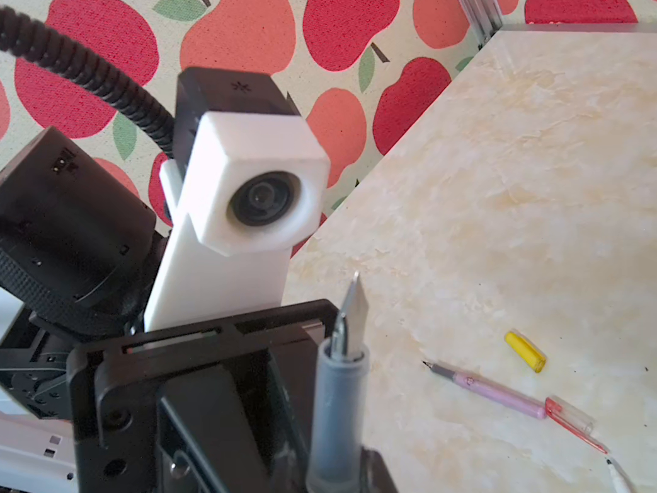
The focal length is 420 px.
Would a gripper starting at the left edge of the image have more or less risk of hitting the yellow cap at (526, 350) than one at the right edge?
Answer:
less
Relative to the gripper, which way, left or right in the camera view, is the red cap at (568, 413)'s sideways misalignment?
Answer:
right
